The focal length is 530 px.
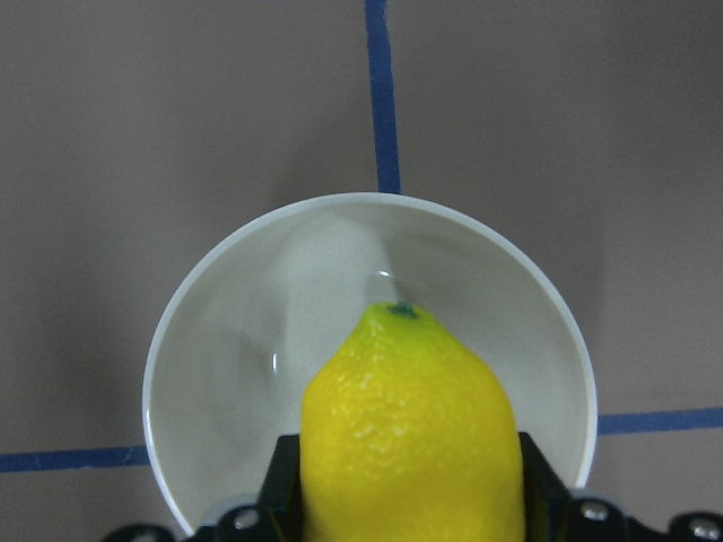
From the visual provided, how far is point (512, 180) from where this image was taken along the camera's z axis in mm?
231

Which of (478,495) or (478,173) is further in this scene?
(478,173)

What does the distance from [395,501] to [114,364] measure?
0.622 feet

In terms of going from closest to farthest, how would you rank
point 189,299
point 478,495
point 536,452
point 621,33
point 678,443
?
point 478,495 < point 536,452 < point 189,299 < point 621,33 < point 678,443

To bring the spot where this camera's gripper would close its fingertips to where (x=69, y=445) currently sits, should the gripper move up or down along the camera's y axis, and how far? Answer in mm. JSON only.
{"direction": "down", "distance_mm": 29}

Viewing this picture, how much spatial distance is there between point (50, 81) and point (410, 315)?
8.07 inches

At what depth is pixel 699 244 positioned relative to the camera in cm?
23.0

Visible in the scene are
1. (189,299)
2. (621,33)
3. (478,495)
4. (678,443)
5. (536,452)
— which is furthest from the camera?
(678,443)

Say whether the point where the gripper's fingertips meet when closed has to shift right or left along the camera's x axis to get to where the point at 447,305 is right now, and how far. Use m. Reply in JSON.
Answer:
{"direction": "right", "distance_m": 0.027}

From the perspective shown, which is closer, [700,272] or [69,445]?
[700,272]

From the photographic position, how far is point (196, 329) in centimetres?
19.1

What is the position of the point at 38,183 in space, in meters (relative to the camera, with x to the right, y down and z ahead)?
(-0.151, -0.041, 0.244)

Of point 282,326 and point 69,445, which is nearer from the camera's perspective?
point 282,326

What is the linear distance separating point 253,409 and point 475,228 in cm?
12.9

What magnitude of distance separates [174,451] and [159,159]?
12.8cm

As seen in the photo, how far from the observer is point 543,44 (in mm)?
223

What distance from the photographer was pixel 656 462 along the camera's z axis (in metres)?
0.24

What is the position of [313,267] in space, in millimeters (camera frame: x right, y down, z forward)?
(-22, -2, 226)

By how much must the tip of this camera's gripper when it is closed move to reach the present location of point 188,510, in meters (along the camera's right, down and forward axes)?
(-0.073, 0.027, 0.024)

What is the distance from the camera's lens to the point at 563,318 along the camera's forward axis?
0.17 m

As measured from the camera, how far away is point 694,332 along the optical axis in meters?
0.24

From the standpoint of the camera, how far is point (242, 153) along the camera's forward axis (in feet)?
0.78

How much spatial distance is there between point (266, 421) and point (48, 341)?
0.12 metres

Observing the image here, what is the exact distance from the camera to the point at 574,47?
0.730ft

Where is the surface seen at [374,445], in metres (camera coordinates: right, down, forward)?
(0.002, 0.039, 0.118)

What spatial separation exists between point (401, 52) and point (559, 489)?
18.2 cm

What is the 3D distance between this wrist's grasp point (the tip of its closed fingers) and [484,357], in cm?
9.4
